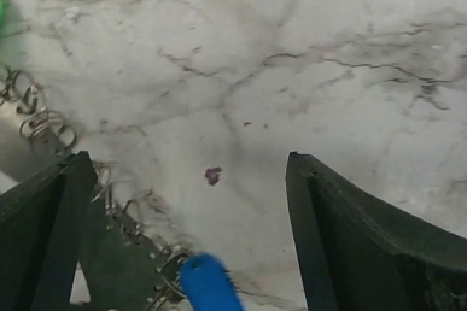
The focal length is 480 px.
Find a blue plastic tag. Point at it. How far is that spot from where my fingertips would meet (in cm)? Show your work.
Where the fingertips would meet: pixel (185, 167), depth ≈ 14.9 cm
Blue plastic tag: pixel (204, 280), depth ≈ 23.0 cm
Ahead = object depth − fingertip depth = 23.0 − 14.9 = 8.1 cm
Right of the fingertips ≈ 0.6 cm
Down from the fingertips ≈ 6.6 cm
Straight-line distance = √(ahead² + right² + down²) = √(8.1² + 0.6² + 6.6²) = 10.5 cm
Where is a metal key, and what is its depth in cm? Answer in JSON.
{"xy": [169, 295], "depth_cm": 24.0}
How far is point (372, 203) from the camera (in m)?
0.099
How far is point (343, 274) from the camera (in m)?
0.092
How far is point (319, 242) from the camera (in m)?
0.112
